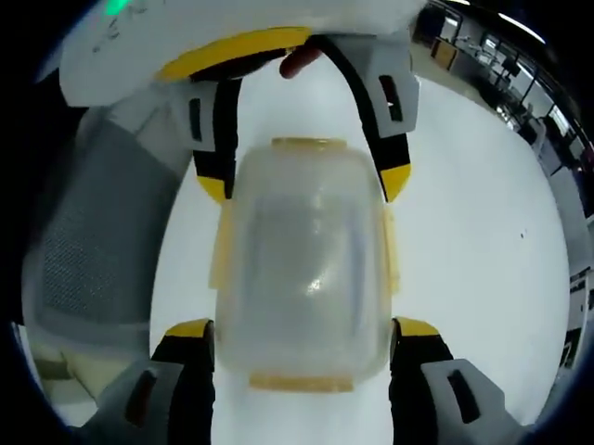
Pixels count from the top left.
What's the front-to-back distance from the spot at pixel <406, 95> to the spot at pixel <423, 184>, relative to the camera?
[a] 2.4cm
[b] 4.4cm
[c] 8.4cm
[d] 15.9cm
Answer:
[d] 15.9cm
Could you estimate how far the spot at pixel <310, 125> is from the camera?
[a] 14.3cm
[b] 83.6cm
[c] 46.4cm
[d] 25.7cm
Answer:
[d] 25.7cm
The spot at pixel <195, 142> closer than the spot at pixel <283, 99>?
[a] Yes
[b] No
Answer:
[a] Yes
